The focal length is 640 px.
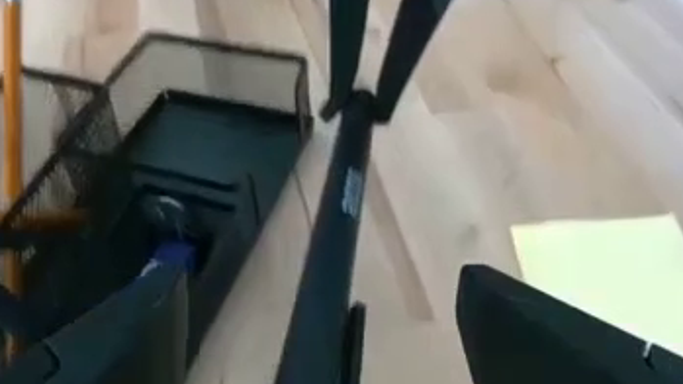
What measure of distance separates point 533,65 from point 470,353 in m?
0.374

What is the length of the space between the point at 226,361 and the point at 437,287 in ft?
0.355

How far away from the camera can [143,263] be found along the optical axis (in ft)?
1.036

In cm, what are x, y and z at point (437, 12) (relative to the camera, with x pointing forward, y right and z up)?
(20.4, 3.0, 5.7)

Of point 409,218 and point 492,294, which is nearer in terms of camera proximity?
point 492,294

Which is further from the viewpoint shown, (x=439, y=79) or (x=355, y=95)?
(x=439, y=79)

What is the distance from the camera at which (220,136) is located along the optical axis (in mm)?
386

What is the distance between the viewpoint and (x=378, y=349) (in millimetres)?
295

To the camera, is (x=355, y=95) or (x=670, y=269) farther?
(x=670, y=269)

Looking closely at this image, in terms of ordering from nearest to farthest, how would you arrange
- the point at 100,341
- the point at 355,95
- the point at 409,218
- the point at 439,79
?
1. the point at 100,341
2. the point at 355,95
3. the point at 409,218
4. the point at 439,79

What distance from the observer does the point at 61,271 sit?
0.898 feet

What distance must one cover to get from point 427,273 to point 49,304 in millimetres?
179

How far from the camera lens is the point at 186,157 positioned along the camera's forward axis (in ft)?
1.219

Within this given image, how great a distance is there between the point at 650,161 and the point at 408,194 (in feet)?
0.450

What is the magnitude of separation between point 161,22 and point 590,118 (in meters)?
0.315

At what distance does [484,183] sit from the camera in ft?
1.200

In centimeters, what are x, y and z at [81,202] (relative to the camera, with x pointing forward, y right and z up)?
(28.5, -12.2, -0.5)

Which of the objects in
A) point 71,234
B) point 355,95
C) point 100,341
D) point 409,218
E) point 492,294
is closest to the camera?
point 100,341

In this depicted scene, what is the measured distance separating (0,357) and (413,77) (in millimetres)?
304

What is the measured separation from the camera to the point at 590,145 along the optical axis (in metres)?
0.386

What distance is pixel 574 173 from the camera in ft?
1.216

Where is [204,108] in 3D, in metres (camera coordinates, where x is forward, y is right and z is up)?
(0.404, -0.089, 0.054)

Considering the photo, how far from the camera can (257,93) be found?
15.23 inches
